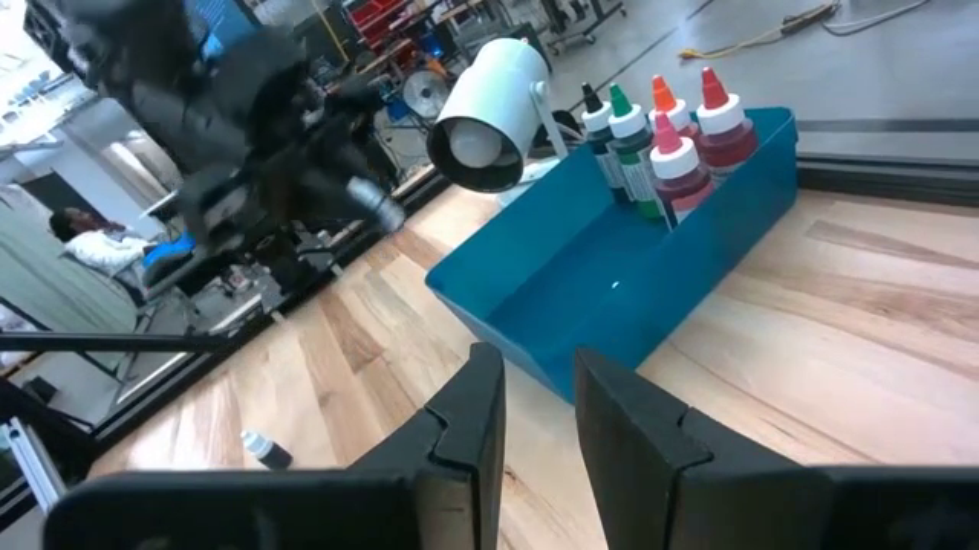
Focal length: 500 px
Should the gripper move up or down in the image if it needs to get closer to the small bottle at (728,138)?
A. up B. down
A
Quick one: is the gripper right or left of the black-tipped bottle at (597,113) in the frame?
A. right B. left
B
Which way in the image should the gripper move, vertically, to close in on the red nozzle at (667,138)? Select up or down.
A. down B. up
B
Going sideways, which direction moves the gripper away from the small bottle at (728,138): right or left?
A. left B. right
A
